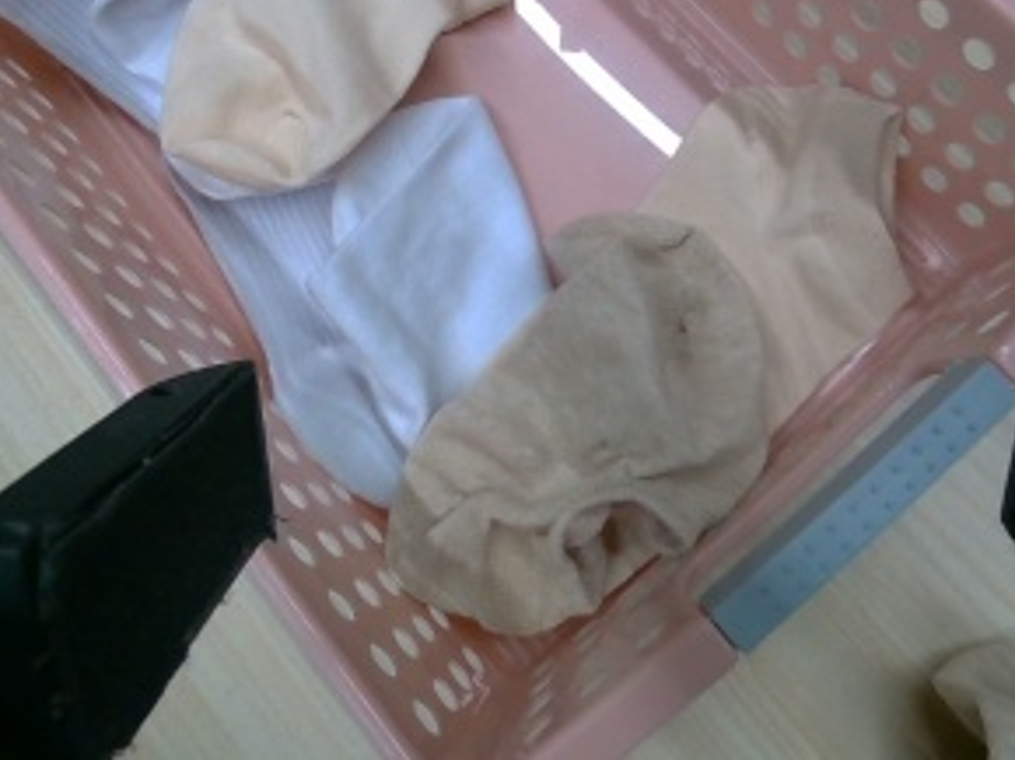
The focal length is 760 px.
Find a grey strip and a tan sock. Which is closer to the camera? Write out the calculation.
Grey strip: at (862, 502), depth ≈ 15.3 cm
Tan sock: at (600, 429), depth ≈ 19.9 cm
Depths: 15.3 < 19.9
Answer: grey strip
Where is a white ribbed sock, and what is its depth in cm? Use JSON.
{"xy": [386, 288], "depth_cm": 22.2}
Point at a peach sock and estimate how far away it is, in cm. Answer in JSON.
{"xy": [302, 61], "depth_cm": 22.9}
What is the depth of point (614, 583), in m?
0.22
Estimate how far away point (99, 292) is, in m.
0.18
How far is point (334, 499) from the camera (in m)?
0.21
